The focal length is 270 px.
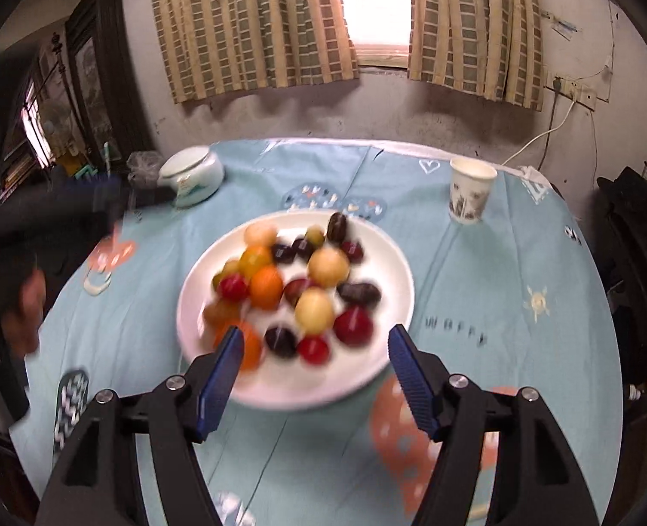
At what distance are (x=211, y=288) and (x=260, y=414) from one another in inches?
6.42

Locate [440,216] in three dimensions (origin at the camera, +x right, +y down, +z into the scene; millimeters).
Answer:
(174, -68, 362)

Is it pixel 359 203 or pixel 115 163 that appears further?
pixel 115 163

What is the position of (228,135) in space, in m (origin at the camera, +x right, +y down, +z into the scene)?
(-0.463, -0.627, 1.135)

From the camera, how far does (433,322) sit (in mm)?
256

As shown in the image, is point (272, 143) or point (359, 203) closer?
point (359, 203)

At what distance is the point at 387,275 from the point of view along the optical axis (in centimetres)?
28.4

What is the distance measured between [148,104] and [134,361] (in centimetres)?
155.9

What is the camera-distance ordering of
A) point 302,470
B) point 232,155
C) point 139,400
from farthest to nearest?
point 232,155, point 302,470, point 139,400

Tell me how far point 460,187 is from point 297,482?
388 mm

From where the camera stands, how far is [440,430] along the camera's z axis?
0.194ft

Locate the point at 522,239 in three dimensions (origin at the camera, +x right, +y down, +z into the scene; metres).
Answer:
(0.295, -0.035, 0.308)

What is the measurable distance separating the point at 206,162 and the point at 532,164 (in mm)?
1082

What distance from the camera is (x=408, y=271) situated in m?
0.26

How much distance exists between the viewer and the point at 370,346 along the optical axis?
0.24 metres

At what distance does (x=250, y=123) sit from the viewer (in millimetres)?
1062

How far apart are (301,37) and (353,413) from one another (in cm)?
100.7

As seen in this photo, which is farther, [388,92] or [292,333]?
[388,92]

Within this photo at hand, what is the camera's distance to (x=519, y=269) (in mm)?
274

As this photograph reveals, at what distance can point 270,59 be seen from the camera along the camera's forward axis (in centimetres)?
70.9

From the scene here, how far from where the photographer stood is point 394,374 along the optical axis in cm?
22.4

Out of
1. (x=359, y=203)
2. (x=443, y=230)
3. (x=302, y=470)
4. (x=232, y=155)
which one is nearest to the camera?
(x=302, y=470)

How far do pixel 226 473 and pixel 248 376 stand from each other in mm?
101
